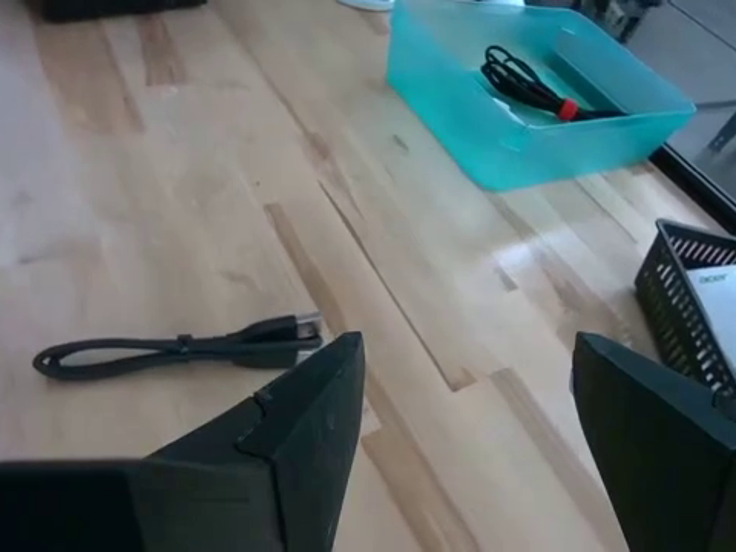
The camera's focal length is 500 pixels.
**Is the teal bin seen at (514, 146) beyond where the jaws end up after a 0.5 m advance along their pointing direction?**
nope

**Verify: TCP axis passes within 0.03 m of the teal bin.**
nope

